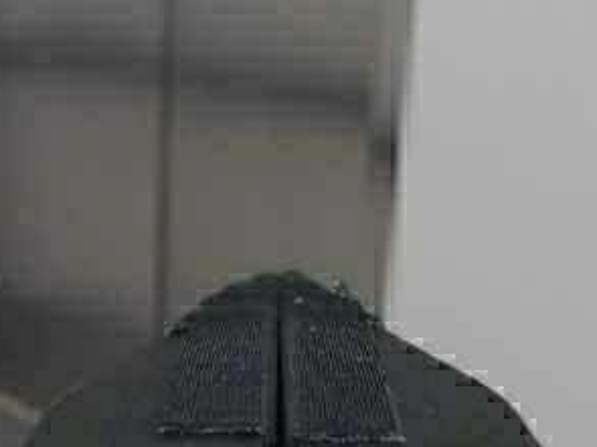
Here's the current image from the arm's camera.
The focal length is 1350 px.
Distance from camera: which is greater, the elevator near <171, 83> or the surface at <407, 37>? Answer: The elevator near <171, 83>.
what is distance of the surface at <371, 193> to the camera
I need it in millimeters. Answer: 1566mm.
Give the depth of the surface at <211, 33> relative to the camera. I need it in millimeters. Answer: 1914mm.
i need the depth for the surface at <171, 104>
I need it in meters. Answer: 2.01m.
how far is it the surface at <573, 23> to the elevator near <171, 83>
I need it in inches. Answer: 31in.
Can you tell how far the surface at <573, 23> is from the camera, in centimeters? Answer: 137cm.
